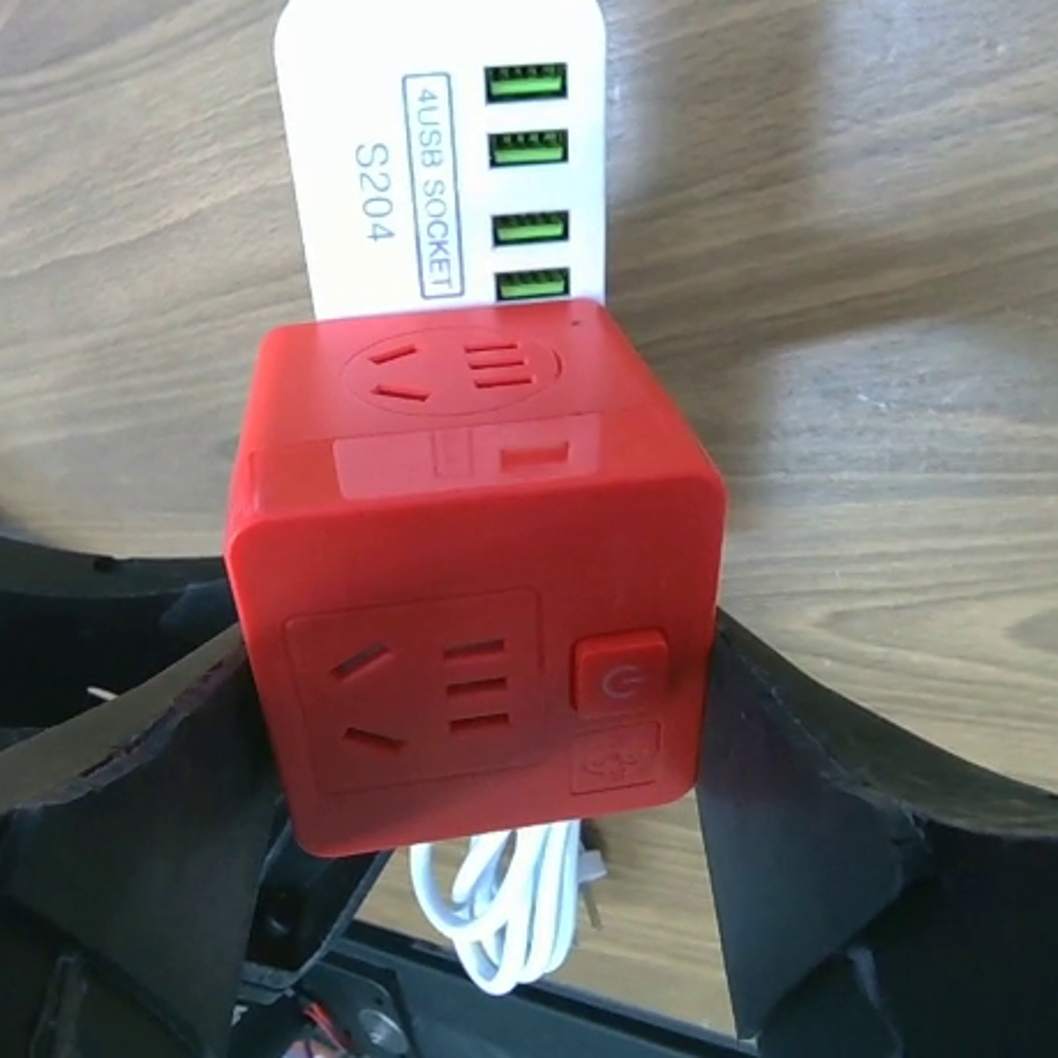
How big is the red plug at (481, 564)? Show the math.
Physical span: about 7.9 cm
Endpoints: (443, 312), (521, 824)
Apparent span = sqrt((521 - 443)^2 + (824 - 312)^2) = 518 px
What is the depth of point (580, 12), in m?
0.13
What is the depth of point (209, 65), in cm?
26.2
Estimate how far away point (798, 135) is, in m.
0.19
